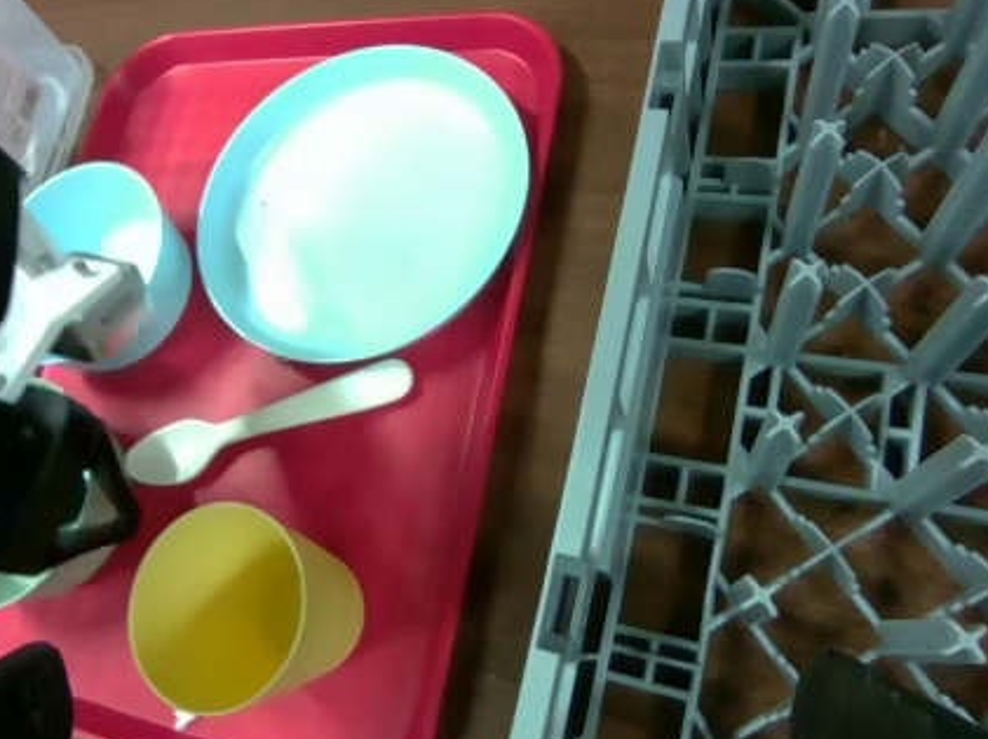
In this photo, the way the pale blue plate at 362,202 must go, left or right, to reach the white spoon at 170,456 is left.
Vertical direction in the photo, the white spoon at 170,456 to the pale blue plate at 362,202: up.
